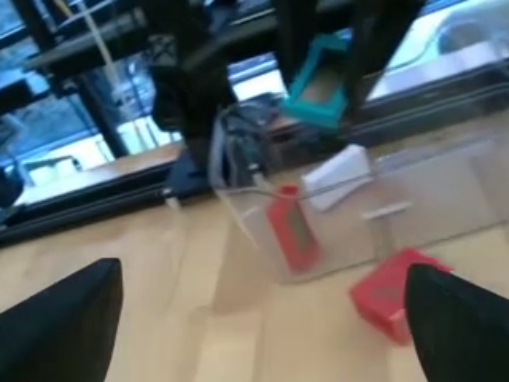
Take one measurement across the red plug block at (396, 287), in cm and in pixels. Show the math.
True span ≈ 6.2 cm
Endpoints: (375, 325), (417, 250)
Apparent span = √((417 − 375)² + (325 − 250)²) = 86 px
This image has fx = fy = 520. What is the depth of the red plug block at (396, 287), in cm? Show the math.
Depth = focal length × true span / apparent span = 520 × 6.2 / 86 = 37.5 cm
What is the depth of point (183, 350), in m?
0.416
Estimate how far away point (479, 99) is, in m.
0.495
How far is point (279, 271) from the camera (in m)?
0.423
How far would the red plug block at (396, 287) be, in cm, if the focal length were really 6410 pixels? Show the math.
Depth = focal length × true span / apparent span = 6410 × 6.2 / 86 = 462.1 cm
